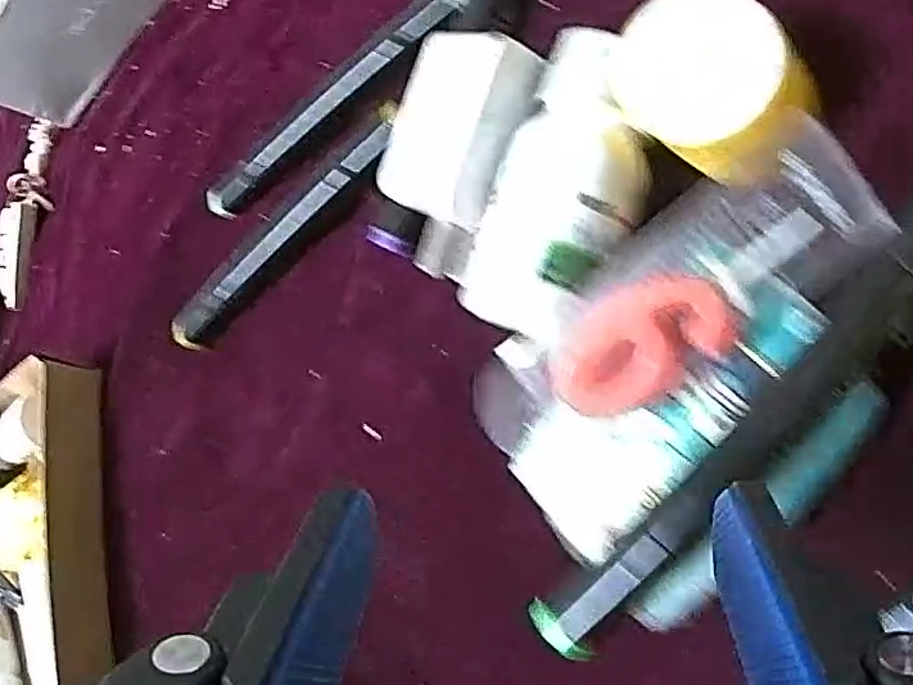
Measured across, the white bottle at (x=575, y=170) comes to 4 cm.
The white bottle at (x=575, y=170) lies at roughly 18 cm from the camera.
